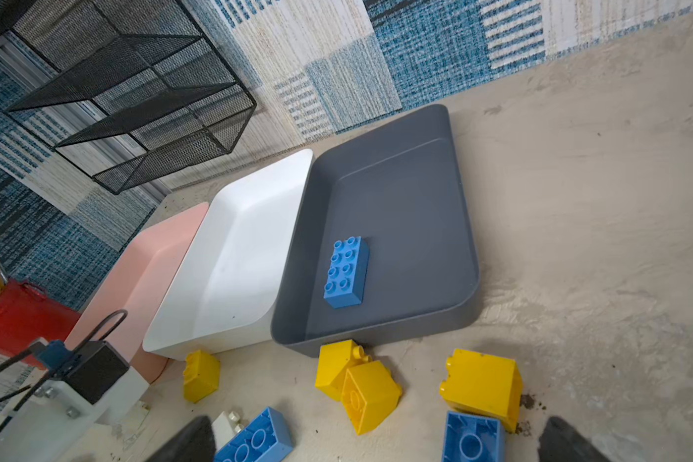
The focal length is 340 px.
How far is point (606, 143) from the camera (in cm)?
30.7
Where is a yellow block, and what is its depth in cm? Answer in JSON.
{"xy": [481, 388], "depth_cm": 20.0}
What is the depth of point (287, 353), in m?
0.324
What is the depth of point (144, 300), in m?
0.514
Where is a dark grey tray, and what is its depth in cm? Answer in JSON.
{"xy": [385, 186], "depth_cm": 41.2}
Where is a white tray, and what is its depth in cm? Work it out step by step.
Position in the image: (216, 308)
Endpoints: (201, 348), (300, 150)
Apparent size = sqrt((300 - 201)**2 + (348 - 150)**2) = 221 px
Physical size ~ 28.0 cm
Depth = focal length * physical size / apparent size = 340 * 28.0 / 221 = 43.1 cm
